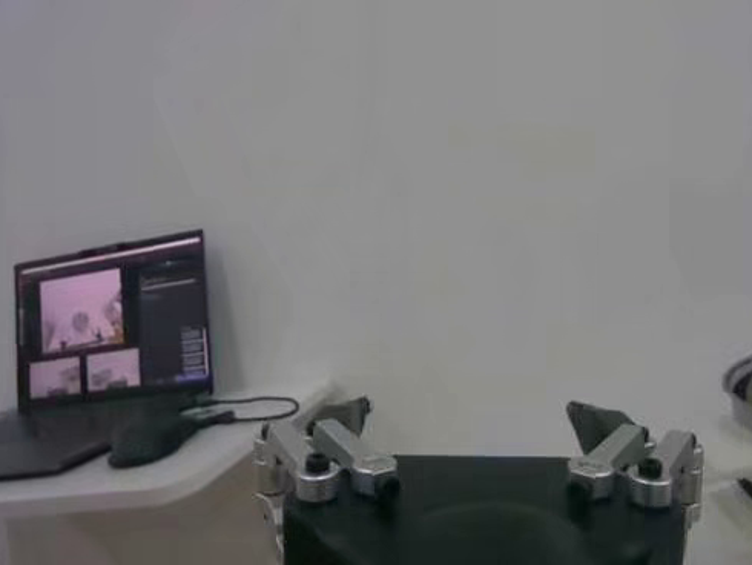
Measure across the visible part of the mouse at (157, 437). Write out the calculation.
True size ≈ 13.7 cm
Edge pixels: (110, 453), (231, 413)
Size in the image = sqrt((231 - 110)^2 + (453 - 413)^2) = 127 px
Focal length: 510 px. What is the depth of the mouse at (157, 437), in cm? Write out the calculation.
Distance = focal length * true size / size in the image = 510 * 13.7 / 127 = 55.0 cm
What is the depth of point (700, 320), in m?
0.68
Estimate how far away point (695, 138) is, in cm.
67.4
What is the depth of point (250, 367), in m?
0.82
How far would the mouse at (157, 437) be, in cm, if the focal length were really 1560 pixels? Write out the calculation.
Distance = focal length * true size / size in the image = 1560 * 13.7 / 127 = 168.3 cm
